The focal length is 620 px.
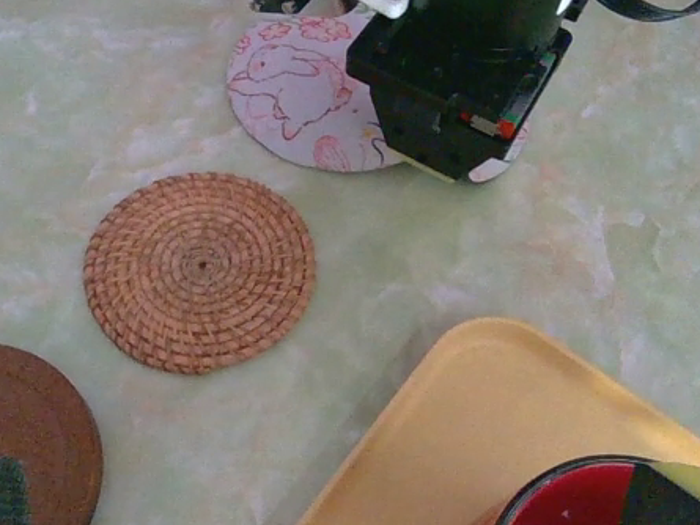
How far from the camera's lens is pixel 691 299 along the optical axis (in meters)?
0.312

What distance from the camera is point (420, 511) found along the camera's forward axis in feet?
0.796

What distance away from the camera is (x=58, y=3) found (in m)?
0.375

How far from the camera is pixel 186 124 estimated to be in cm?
33.5

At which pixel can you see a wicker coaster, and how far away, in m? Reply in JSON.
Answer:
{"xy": [200, 271], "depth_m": 0.286}

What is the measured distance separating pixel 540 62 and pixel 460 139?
4.0cm

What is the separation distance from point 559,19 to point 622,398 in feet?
0.513

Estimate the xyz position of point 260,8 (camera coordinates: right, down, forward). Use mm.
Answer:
(-39, -112, 268)

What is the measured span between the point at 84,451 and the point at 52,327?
63 mm

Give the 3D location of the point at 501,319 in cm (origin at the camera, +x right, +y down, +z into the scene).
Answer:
(6.7, 2.5, 27.9)

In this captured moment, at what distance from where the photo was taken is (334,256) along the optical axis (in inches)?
11.89

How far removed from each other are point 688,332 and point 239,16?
30.8 cm

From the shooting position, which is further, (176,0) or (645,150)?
(176,0)

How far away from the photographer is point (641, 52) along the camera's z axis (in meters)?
0.405

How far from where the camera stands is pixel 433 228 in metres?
0.317

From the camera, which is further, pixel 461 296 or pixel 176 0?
pixel 176 0

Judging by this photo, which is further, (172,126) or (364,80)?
(172,126)

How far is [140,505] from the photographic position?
0.772 feet
